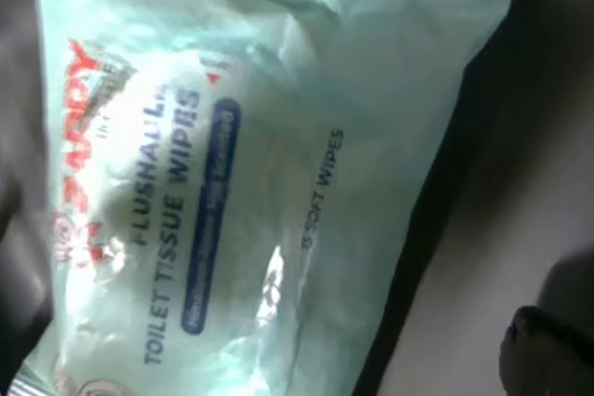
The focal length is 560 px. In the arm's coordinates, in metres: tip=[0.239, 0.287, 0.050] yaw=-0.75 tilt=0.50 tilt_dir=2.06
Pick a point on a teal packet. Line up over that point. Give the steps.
Teal packet: pixel (255, 61)
Where the gripper would land: (249, 309)
Gap right in the image ≈ 0.000 m
Gap up in the image ≈ 0.046 m
Image right, in the arm's axes = (cos(yaw), sin(yaw)) = (cos(-0.75), sin(-0.75)) = (0.732, -0.682)
Image up, in the arm's axes = (-sin(yaw), cos(yaw)) = (0.682, 0.732)
Move = gap right × image right + gap up × image up = 0.000 × (0.732, -0.682) + 0.046 × (0.682, 0.732) = (0.031, 0.034) m
New position = tip + move = (0.239, 0.287) + (0.031, 0.034) = (0.270, 0.321) m
Distance to move = √(0.031² + 0.034²) = 0.046 m
Lined up to begin with (within 0.02 m)? 0.046 ≥ 0.02, so no
